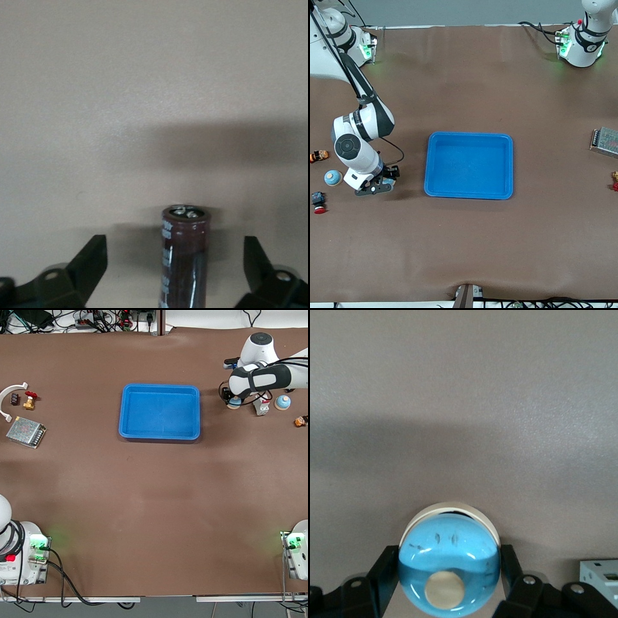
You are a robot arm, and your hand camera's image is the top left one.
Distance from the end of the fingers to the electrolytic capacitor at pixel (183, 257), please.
2.1cm
